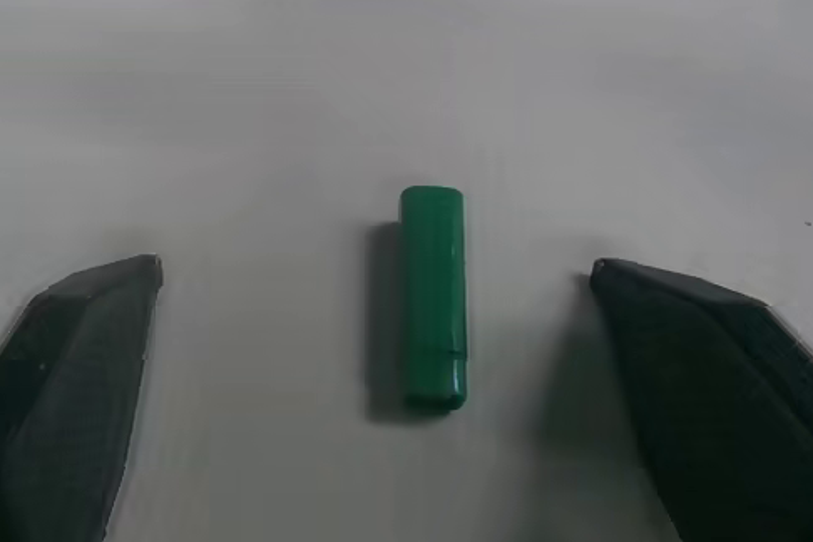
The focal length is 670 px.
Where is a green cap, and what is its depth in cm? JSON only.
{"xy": [434, 209], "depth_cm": 9.4}
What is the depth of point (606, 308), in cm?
9.4
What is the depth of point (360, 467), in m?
0.09
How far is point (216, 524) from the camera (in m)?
0.08
